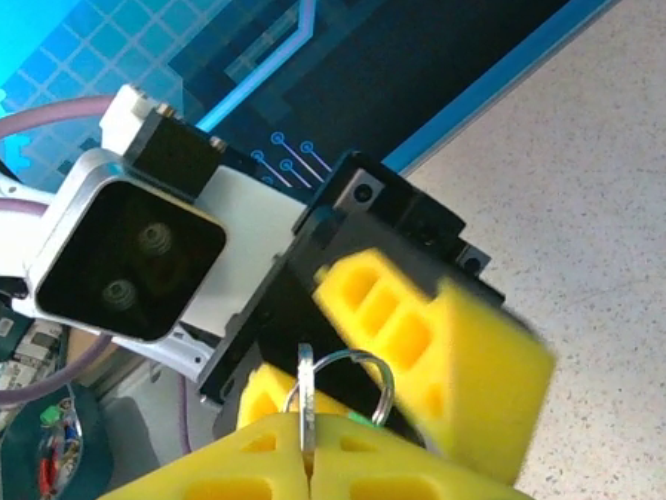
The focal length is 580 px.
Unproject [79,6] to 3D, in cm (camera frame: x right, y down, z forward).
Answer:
(-27.1, -26.0, 59.5)

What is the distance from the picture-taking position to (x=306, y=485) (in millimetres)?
69

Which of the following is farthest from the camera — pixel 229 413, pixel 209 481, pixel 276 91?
pixel 276 91

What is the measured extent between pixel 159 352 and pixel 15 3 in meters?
0.403

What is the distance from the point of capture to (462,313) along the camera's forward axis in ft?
0.390

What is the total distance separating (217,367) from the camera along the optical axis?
0.588 ft

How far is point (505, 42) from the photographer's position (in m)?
0.768

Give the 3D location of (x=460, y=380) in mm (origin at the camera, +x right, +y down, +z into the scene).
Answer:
(24, 24, 111)

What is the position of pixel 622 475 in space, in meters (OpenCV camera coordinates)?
(0.207, 0.161, 0.429)

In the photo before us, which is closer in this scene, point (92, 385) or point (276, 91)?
point (276, 91)

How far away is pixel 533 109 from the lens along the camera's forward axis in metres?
0.679

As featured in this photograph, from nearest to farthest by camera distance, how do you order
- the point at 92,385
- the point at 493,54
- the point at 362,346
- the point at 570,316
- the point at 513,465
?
1. the point at 513,465
2. the point at 362,346
3. the point at 570,316
4. the point at 493,54
5. the point at 92,385

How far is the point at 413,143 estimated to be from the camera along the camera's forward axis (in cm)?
80.2

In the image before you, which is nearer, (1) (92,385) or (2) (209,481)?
(2) (209,481)

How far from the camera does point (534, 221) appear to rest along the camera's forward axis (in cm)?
59.4

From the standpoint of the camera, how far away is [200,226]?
16.1 centimetres

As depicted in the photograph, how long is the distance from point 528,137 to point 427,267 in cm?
58.2

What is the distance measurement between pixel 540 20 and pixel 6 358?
0.978 metres

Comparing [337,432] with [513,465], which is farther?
[513,465]

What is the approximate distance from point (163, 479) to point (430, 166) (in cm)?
69.0

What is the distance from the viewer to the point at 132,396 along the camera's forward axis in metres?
0.854

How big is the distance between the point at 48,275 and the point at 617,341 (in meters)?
0.457

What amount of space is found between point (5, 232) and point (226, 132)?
15.85 inches
